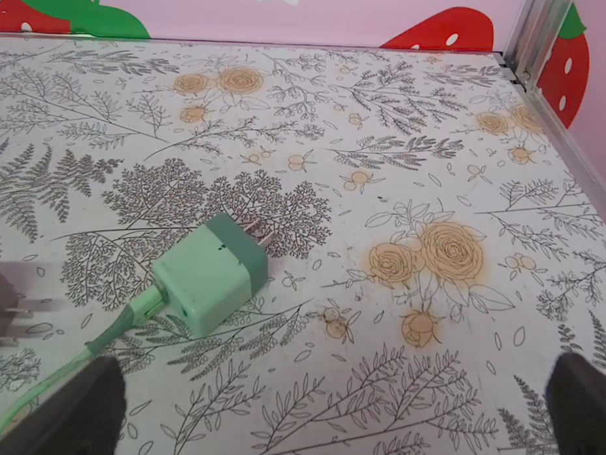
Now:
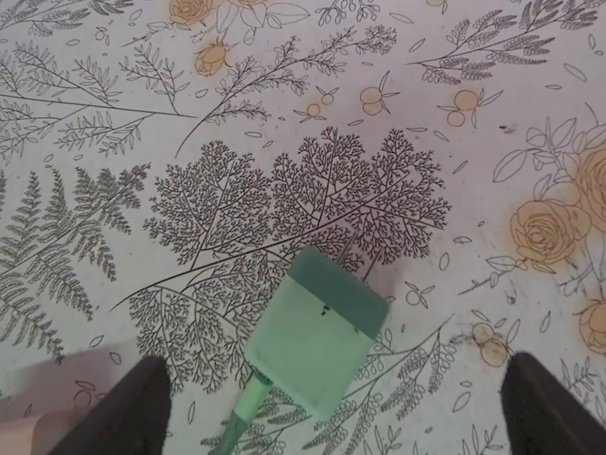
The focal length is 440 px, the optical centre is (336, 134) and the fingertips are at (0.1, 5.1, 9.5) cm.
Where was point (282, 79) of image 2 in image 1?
[238, 136]
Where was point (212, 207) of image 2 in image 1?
[158, 195]
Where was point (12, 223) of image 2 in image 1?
out of view
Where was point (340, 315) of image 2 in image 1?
[233, 254]
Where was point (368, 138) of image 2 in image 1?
[286, 182]
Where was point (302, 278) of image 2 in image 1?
[213, 228]
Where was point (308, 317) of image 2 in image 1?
[208, 249]
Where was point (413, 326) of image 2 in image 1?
[282, 299]
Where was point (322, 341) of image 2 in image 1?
[213, 264]
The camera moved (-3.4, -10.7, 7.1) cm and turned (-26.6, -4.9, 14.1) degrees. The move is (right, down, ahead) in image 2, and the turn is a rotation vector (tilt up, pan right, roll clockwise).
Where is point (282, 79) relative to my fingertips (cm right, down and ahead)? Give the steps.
In image 1: (238, 136)
Lens distortion: small
Corrected for the turn = (238, 136) rotated by (26.6, 4.9, -14.1) degrees = (246, -57)
Shift in y = -57 − 79 = -136 px
Pixels from centre = -57 − 134 = -191 px
Depth = (focal length × move down − pixels from centre × move ahead) ÷ shift = (440 × (-10.7) − (-191) × 7.1) ÷ (-136) = (-4708 − (-1356.1)) ÷ (-136) = -3351.9 ÷ (-136) = 24.6 cm
Right of the camera ≈ -3.1 cm
Down from the camera ≈ -2.9 cm
Offset = (right, down, depth) − fingertips = (-3.1, -2.9, 24.6) − (0.1, 5.1, 9.5) = (-3.2, -8.0, 15.1) cm
If I closed now, would that point be between the fingertips? no
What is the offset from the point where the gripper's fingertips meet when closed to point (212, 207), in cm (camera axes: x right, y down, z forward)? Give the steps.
In image 1: (158, 195)
Lens distortion: small
Corrected for the turn = (158, 195) rotated by (26.6, 4.9, -14.1) degrees = (192, 27)
Shift in y = 27 − 207 = -180 px
Pixels from centre = 27 − 134 = -107 px
Depth = (focal length × move down − pixels from centre × move ahead) ÷ shift = (440 × (-10.7) − (-107) × 7.1) ÷ (-180) = (-4708 − (-759.7)) ÷ (-180) = -3948.3 ÷ (-180) = 21.9 cm
Right of the camera ≈ -6.2 cm
Down from the camera ≈ 3.4 cm
Offset = (right, down, depth) − fingertips = (-6.2, 3.4, 21.9) − (0.1, 5.1, 9.5) = (-6.3, -1.7, 12.4) cm
If I closed now, would that point be between the fingertips? no
